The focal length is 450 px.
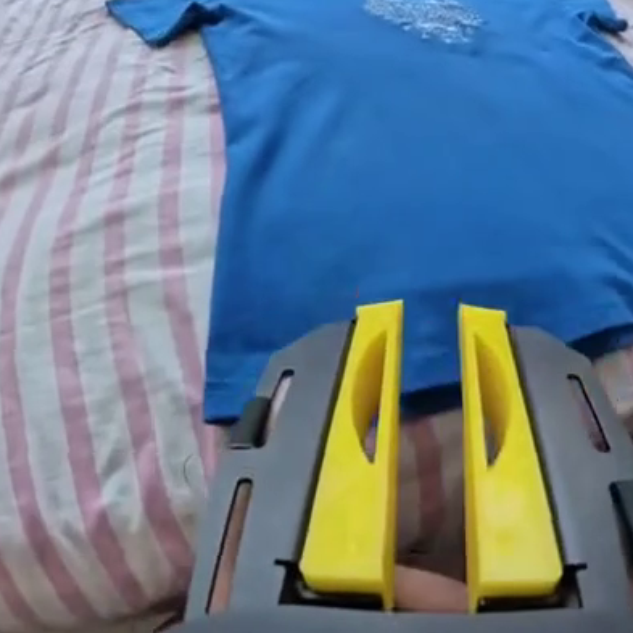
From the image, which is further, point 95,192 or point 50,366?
point 95,192

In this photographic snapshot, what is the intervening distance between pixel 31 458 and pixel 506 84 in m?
0.630

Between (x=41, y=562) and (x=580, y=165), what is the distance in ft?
2.003

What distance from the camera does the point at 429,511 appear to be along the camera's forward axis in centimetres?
28.6

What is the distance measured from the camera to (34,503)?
0.915ft

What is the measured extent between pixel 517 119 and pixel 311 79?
246mm

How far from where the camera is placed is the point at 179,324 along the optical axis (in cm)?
34.4

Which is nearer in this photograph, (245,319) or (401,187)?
(245,319)

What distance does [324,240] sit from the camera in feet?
1.202

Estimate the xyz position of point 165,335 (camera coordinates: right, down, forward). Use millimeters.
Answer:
(-115, 14, 340)

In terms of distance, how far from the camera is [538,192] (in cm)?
39.4

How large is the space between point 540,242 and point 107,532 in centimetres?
41.0

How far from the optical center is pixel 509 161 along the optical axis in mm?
417

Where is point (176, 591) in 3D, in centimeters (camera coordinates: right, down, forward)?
(-11.2, 19.9, 29.7)

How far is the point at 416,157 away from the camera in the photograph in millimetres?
419

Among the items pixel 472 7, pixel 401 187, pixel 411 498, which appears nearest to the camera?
pixel 411 498

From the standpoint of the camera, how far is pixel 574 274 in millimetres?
336

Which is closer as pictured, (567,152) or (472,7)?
(567,152)

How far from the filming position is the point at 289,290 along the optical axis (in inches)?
13.52

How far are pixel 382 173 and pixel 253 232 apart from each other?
13.4 centimetres

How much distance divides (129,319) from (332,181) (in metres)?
0.210

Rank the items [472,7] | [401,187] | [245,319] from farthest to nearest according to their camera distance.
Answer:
[472,7]
[401,187]
[245,319]

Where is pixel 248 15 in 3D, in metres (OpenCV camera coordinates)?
(-0.116, -0.427, 0.575)
